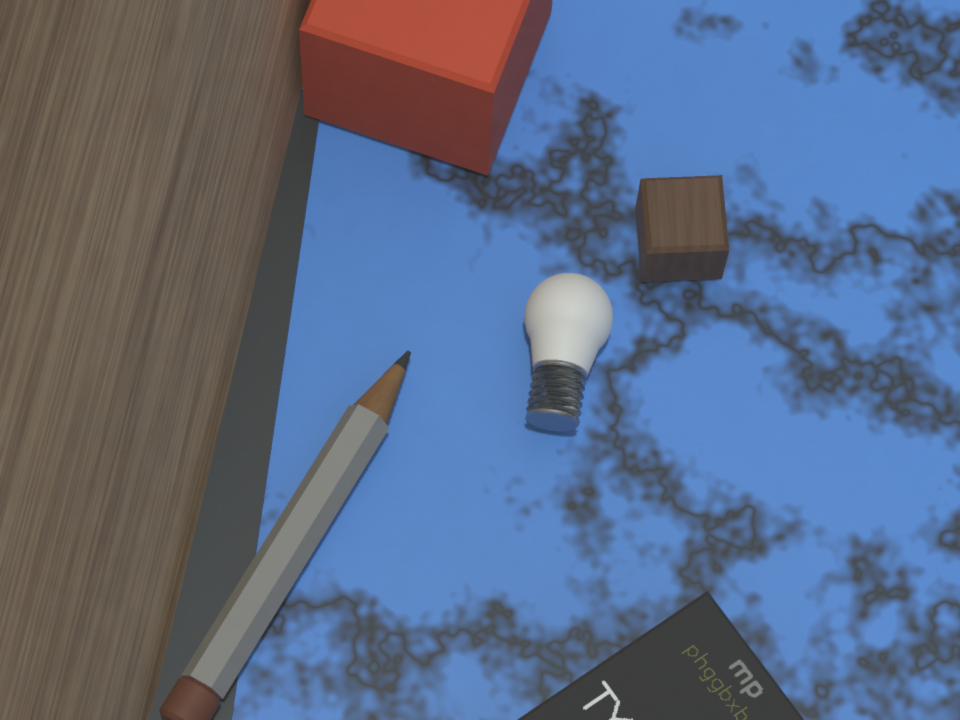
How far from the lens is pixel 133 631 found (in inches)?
22.94

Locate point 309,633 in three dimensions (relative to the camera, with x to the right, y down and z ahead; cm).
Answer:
(-3.6, 5.8, 63.9)

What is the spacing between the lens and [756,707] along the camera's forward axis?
23.89 inches

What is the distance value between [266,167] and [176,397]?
0.085 meters

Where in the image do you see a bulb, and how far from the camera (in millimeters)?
(564, 346), 647 millimeters

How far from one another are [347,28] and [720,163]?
9.5 cm

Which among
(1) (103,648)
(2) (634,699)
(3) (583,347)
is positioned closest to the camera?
(1) (103,648)

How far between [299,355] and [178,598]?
0.061m

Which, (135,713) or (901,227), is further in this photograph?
(901,227)

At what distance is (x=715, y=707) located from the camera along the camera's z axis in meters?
0.607

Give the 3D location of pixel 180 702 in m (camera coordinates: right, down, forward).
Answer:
(-0.061, 0.070, 0.622)

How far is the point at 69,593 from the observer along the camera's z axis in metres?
0.500

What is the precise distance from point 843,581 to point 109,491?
7.49 inches

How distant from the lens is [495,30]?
25.26 inches

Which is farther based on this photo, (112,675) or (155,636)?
(155,636)

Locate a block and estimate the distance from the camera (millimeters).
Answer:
(681, 228), 656 millimeters

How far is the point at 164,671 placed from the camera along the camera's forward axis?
2.080ft

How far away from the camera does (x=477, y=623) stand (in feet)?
2.103

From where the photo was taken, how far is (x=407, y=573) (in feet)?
2.115
